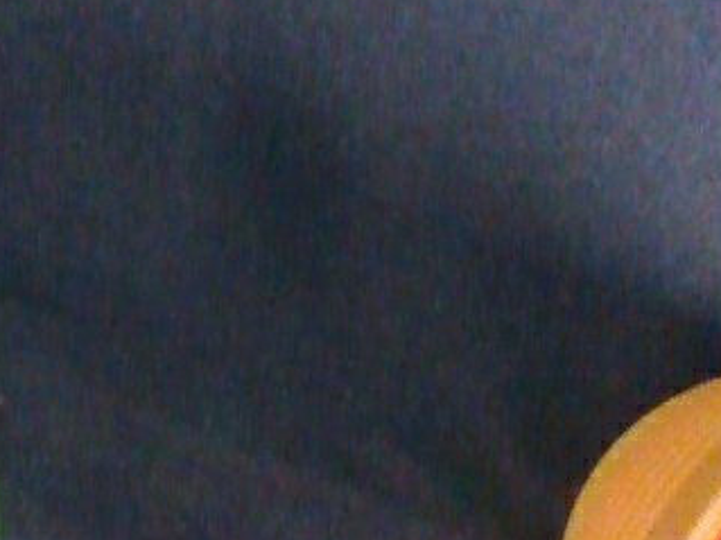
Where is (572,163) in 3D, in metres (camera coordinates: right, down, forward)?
(0.028, -0.014, 0.190)

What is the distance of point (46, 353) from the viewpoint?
18.3cm

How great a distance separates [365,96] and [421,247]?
0.072ft

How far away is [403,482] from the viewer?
0.185 m

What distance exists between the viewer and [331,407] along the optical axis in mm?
185

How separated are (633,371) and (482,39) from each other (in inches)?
1.93

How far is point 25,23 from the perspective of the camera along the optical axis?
7.34 inches

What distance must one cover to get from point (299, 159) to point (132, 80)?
2.5 cm

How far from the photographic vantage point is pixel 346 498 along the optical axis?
0.184 m

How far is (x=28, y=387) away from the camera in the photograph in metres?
0.183

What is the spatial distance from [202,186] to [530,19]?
0.049m

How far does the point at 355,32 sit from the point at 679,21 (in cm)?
4.3

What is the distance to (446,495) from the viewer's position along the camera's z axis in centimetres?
18.5

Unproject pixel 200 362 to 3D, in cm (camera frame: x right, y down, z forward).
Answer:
(-2.2, 1.3, 18.5)

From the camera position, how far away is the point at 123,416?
0.602 ft

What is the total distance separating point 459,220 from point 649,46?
34 mm

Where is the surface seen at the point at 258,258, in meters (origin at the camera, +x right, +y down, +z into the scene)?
(-0.014, -0.002, 0.186)

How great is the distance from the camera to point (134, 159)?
186mm
